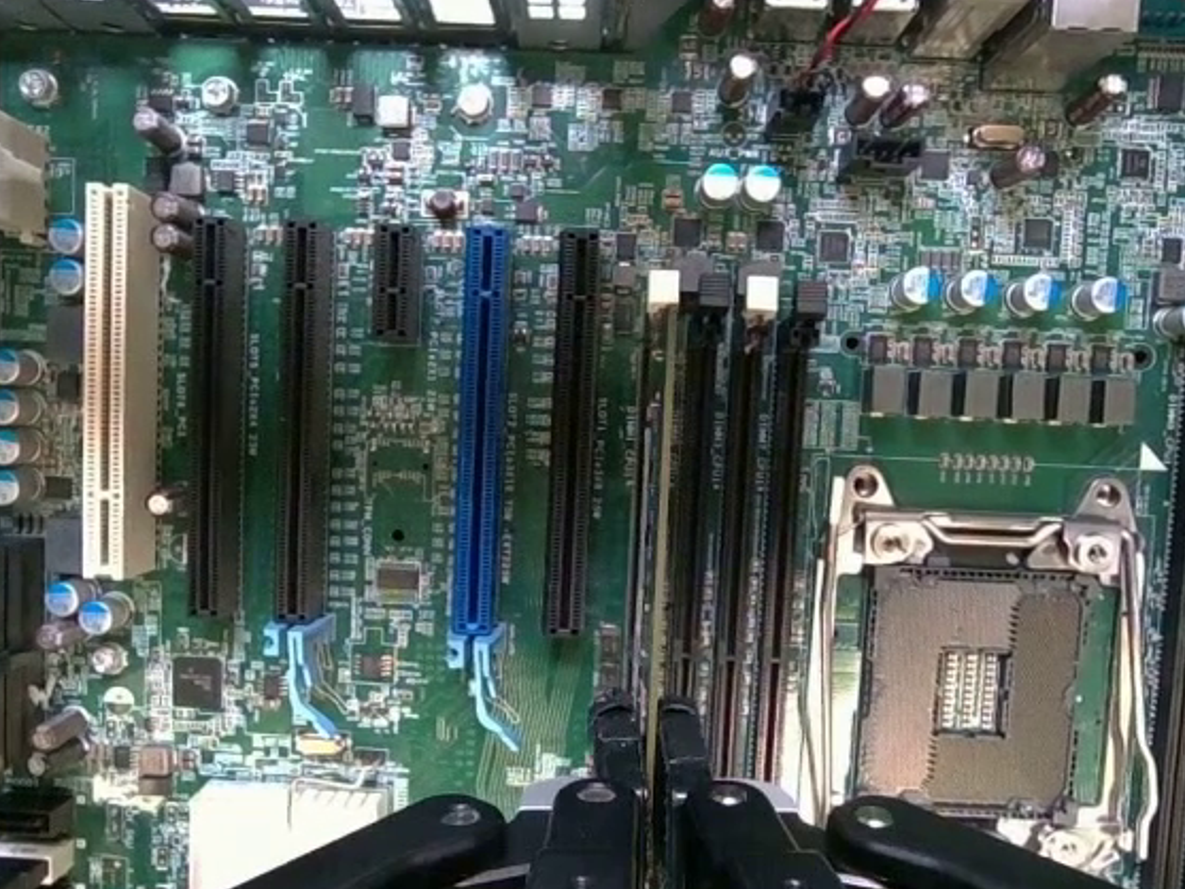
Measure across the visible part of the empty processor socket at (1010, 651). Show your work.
Real size ~ 7.5 cm
Endpoints: (809, 634), (1141, 662)
Size in the image = sqrt((1141 - 809)**2 + (662 - 634)**2) = 333 px
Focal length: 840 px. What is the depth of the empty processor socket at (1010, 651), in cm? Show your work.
Distance = focal length * real size / size in the image = 840 * 7.5 / 333 = 18.9 cm
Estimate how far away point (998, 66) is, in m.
0.181
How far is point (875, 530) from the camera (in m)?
0.188
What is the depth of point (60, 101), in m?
0.189
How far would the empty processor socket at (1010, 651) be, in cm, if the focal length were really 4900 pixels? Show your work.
Distance = focal length * real size / size in the image = 4900 * 7.5 / 333 = 110.4 cm
